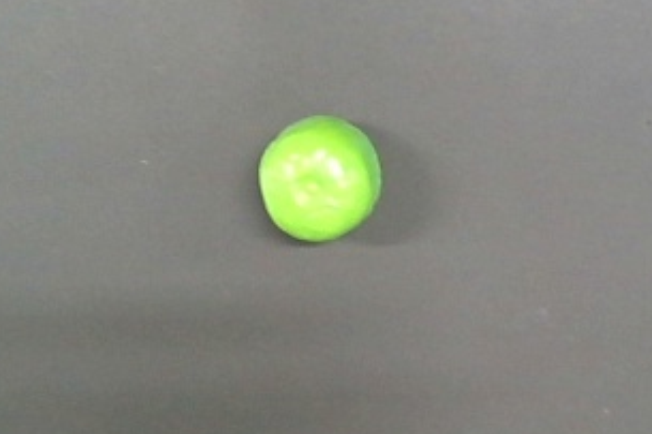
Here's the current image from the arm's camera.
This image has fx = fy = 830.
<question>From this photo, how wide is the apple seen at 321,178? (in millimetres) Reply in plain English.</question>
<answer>The estimated width of the apple seen at 321,178 is 75 mm.</answer>
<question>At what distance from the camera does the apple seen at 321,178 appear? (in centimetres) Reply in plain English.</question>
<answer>The z-distance from the camera to the apple seen at 321,178 is 49.3 cm.</answer>
